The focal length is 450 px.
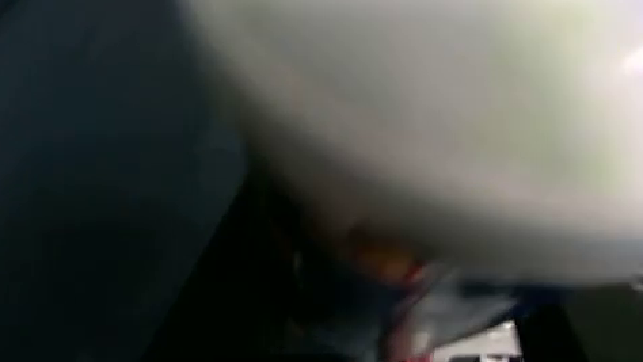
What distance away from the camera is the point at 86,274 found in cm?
22.8

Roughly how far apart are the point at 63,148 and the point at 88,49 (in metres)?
0.075

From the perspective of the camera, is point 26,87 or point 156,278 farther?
point 26,87

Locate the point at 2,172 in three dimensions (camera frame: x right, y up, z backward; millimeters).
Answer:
(-168, 5, -249)

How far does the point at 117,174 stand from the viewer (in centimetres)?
25.3

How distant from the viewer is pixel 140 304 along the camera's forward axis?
22.4 cm

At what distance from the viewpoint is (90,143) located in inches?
10.25

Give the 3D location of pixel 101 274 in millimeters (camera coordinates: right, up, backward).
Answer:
(-107, -46, -229)

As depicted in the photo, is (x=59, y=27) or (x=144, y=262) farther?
(x=59, y=27)

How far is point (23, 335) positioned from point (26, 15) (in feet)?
0.685

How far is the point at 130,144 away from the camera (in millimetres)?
262

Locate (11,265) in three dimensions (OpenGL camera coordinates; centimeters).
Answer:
(-14.8, -4.0, -22.8)

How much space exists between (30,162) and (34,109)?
0.036 metres

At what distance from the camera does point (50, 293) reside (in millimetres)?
223

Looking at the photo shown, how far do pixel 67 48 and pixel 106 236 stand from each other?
0.446 feet

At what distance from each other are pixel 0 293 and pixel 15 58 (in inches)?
5.81

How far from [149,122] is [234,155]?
0.054 metres

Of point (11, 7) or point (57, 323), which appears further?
point (11, 7)

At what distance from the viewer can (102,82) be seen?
28.1cm

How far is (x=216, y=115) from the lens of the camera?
27.3 cm

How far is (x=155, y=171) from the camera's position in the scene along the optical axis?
0.255 meters
